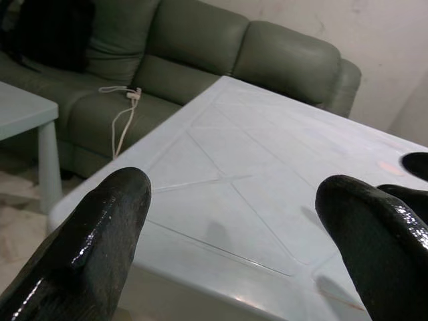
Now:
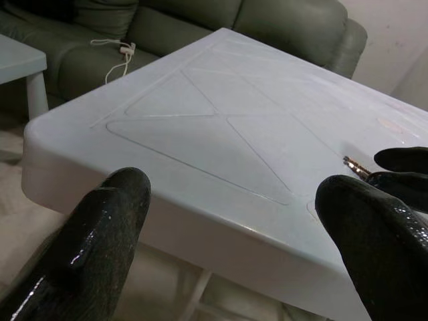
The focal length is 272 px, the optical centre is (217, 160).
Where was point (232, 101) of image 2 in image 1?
[235, 160]
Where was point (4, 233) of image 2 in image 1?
[8, 281]
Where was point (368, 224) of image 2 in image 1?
on the gripper
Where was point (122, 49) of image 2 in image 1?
[128, 94]
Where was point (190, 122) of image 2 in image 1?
[197, 189]
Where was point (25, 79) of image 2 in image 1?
[37, 128]
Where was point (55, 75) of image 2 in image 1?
[65, 122]
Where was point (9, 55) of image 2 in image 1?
[24, 107]
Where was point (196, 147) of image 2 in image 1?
[204, 218]
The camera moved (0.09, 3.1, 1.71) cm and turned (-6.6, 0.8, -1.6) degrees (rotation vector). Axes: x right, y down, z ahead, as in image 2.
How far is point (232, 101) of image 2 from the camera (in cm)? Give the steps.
Same point in image 1: (235, 160)
Lens distortion: small
With the camera's turn undone = (235, 160) rotated by (6.6, -0.8, 1.6) degrees = (232, 129)
Parallax in y = 129 − 101 = 28 px
Pixels from centre = 129 − 160 = -31 px
Depth = (focal length × move down − pixels from centre × move ahead) ÷ parallax = (272 × 3.1 − (-31) × 1.71) ÷ 28 = (843.2 − (-53.01)) ÷ 28 = 896.21 ÷ 28 = 32.0 cm
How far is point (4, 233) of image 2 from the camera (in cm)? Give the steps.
Same point in image 1: (8, 281)
Lens distortion: small
With the camera's turn undone = (8, 281) rotated by (6.6, -0.8, 1.6) degrees = (8, 241)
Parallax in y = 241 − 233 = 8 px, too small to triangulate
Depth ≈ 82.4 cm
